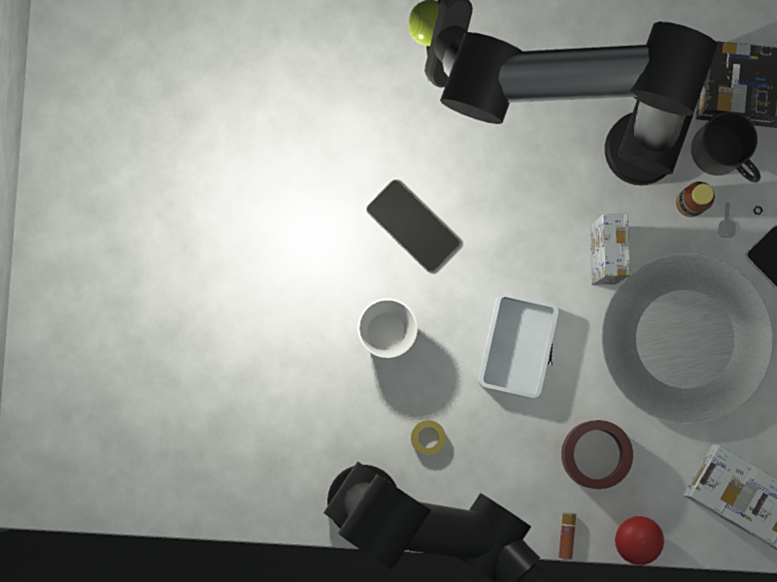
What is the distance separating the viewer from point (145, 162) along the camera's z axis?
3178 millimetres

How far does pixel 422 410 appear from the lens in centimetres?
315.8

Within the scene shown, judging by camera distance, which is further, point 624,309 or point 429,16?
point 624,309

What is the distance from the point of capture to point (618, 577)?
12.905ft

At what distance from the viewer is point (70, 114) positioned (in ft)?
10.438

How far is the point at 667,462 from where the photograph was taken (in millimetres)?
3161

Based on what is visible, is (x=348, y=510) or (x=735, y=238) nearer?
(x=348, y=510)

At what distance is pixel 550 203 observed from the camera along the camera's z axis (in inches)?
125.50

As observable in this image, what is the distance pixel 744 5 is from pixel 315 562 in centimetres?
138.7

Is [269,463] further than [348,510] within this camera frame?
Yes

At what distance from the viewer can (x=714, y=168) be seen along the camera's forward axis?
10.292 ft

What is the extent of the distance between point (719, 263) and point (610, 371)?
23.8cm

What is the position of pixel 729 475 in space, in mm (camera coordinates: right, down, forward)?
(515, 279, 3095)

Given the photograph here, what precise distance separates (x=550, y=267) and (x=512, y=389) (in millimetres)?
204

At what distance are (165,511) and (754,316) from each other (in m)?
0.954

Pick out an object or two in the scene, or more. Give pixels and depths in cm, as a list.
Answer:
- mug (726, 145): 319.7 cm

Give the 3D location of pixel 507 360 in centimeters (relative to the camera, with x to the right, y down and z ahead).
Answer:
(18.4, 10.7, 316.4)

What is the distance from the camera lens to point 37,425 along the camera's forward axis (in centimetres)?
314.3
